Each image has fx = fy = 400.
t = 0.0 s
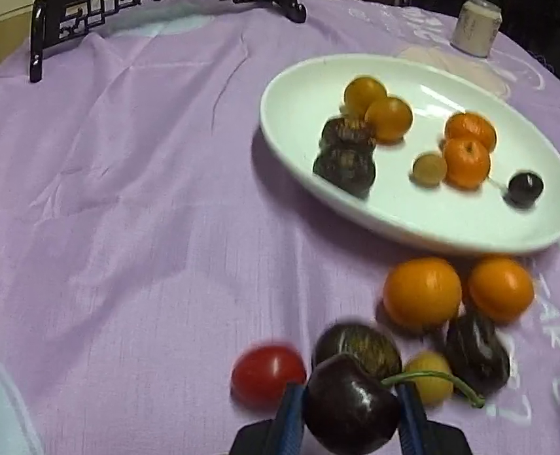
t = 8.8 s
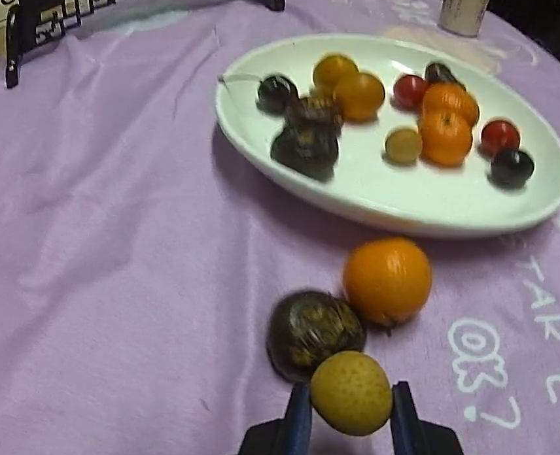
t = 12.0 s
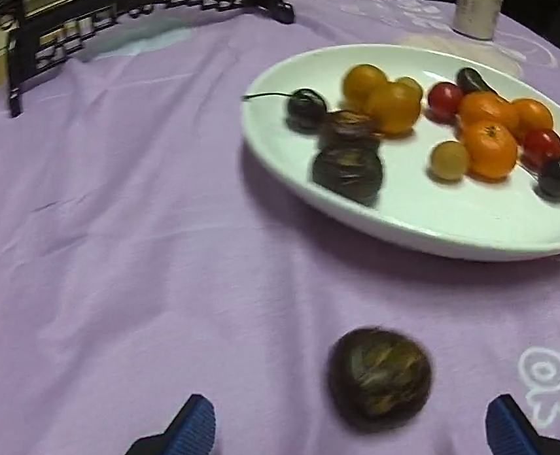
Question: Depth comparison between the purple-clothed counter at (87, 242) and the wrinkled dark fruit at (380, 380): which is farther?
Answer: The purple-clothed counter

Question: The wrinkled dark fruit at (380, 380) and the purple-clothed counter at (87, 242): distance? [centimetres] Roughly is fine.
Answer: Around 17 cm

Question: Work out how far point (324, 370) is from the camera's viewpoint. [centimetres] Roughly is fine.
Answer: Around 15 cm

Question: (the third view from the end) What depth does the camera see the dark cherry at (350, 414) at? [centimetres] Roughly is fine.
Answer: Around 10 cm

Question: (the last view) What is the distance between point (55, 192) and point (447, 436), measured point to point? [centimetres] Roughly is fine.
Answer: Around 27 cm

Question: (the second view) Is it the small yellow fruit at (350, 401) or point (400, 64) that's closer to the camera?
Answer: The small yellow fruit at (350, 401)

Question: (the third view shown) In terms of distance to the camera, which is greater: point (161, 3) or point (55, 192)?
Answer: Point (161, 3)

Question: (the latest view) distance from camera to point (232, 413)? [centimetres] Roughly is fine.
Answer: Around 14 cm

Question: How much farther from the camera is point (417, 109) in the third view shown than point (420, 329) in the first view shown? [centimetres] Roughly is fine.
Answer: 7 cm

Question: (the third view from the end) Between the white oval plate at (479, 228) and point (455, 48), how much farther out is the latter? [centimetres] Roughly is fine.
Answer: Around 30 cm

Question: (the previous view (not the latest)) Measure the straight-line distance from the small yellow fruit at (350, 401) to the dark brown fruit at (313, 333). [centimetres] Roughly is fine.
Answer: Around 5 cm

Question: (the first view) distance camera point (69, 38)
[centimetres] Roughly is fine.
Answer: Around 46 cm

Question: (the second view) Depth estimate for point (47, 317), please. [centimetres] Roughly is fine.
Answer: Around 17 cm

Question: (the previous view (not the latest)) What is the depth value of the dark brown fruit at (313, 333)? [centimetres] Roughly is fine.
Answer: Around 15 cm

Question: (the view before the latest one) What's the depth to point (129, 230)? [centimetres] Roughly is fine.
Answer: Around 21 cm

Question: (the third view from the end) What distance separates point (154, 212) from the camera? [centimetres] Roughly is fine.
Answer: Around 24 cm

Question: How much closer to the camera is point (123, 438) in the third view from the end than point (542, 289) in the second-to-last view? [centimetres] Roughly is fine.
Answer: 4 cm

